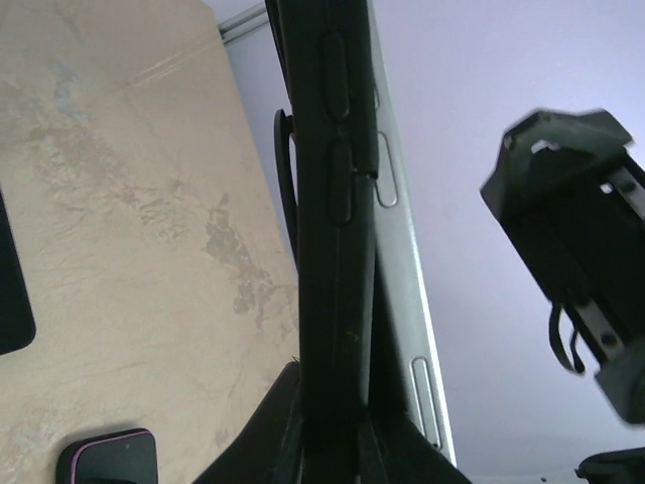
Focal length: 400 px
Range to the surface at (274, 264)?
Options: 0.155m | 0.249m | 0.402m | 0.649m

0.649m

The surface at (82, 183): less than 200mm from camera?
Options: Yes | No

No

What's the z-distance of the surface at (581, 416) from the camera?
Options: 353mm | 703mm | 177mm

703mm

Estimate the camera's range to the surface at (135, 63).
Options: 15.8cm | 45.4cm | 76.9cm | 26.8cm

45.4cm

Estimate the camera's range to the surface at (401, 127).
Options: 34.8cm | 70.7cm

70.7cm

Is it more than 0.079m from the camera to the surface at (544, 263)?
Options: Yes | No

Yes

